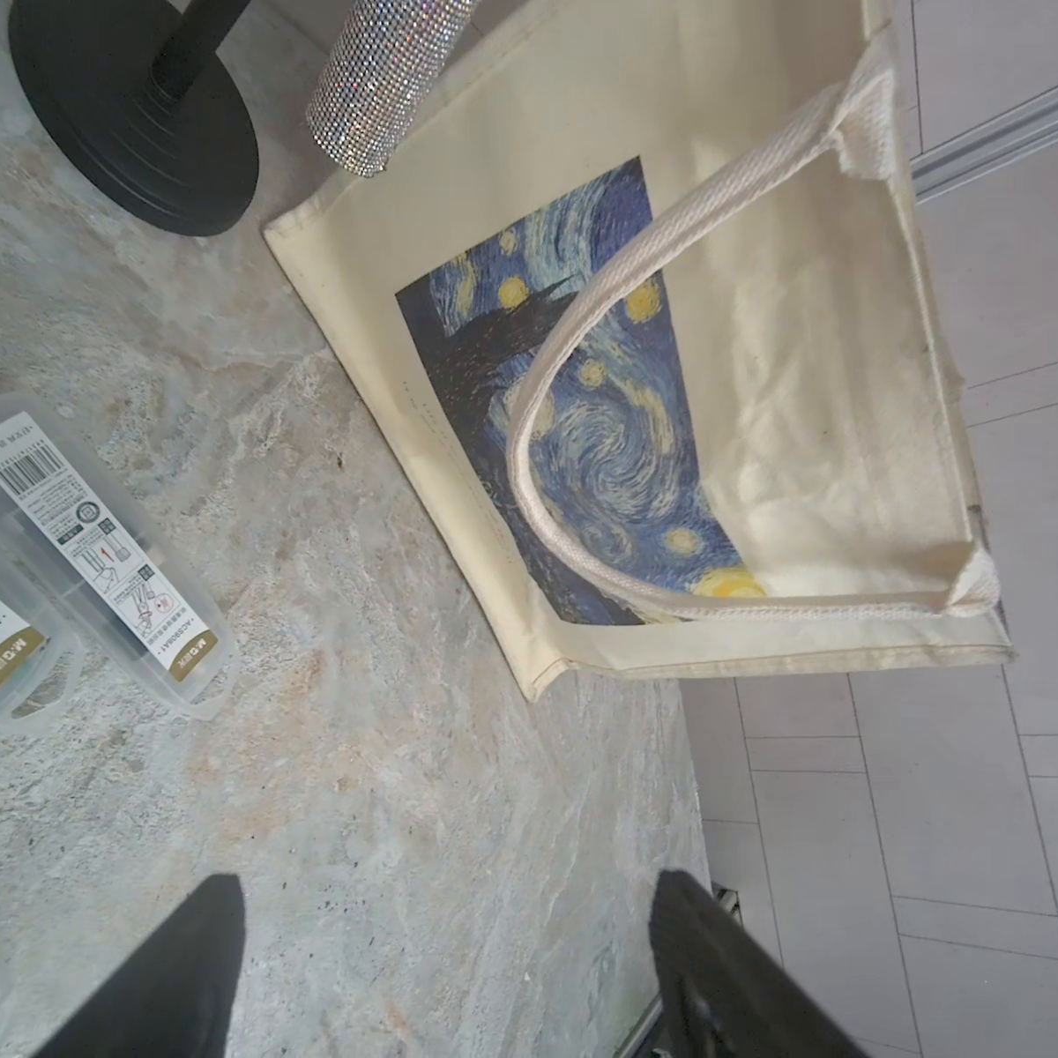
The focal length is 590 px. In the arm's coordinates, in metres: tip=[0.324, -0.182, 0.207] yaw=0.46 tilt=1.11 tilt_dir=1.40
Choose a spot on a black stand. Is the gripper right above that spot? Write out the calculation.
Black stand: pixel (134, 97)
Where the gripper would land: (43, 832)
Error right in the picture ≈ -0.031 m (measured parallel to the ground, though from here the point appears right of the landing spot)
Error up in the picture ≈ 0.294 m
Picture right, in the arm's axes = (cos(yaw), sin(yaw)) = (cos(0.46), sin(0.46)) = (0.896, 0.444)
Picture up, in the arm's axes = (-sin(yaw), cos(yaw)) = (-0.444, 0.896)
Move = error right × picture right + error up × picture up = -0.031 × (0.896, 0.444) + 0.294 × (-0.444, 0.896) = (-0.158, 0.250) m
New position = tip + move = (0.324, -0.182) + (-0.158, 0.250) = (0.166, 0.068) m
Length of the move = √((-0.158)² + 0.250²) = 0.296 m
Lined up (within 0.02 m)? 0.296 ≥ 0.02, so no
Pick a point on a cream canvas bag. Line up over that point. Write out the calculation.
Cream canvas bag: pixel (615, 292)
Where the gripper would land: (43, 832)
Error right in the picture ≈ 0.090 m
Error up in the picture ≈ 0.173 m
Picture right, in the arm's axes = (cos(yaw), sin(yaw)) = (cos(0.46), sin(0.46)) = (0.896, 0.444)
Picture up, in the arm's axes = (-sin(yaw), cos(yaw)) = (-0.444, 0.896)
Move = error right × picture right + error up × picture up = 0.090 × (0.896, 0.444) + 0.173 × (-0.444, 0.896) = (0.004, 0.195) m
New position = tip + move = (0.324, -0.182) + (0.004, 0.195) = (0.328, 0.013) m
Length of the move = √(0.004² + 0.195²) = 0.195 m
Already lined up (within 0.02 m)? 0.195 ≥ 0.02, so no
